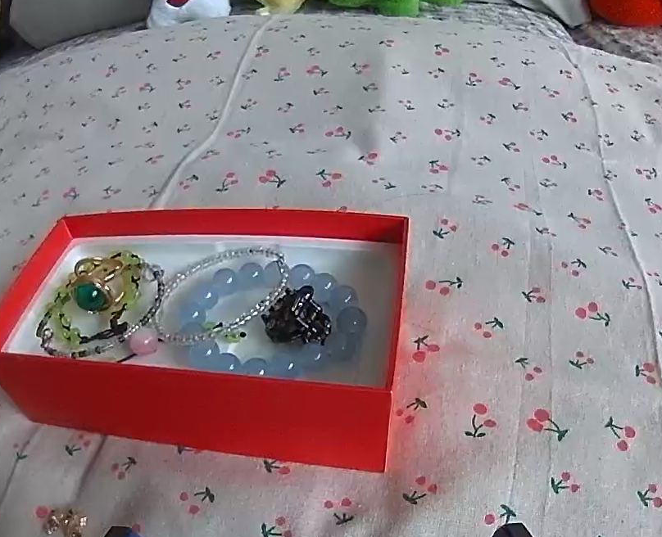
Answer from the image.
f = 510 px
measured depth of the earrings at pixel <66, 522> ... 6.8 in
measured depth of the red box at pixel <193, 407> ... 6.8 in
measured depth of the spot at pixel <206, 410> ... 6.8 in
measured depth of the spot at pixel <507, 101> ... 14.7 in
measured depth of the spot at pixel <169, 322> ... 7.9 in
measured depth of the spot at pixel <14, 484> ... 7.3 in
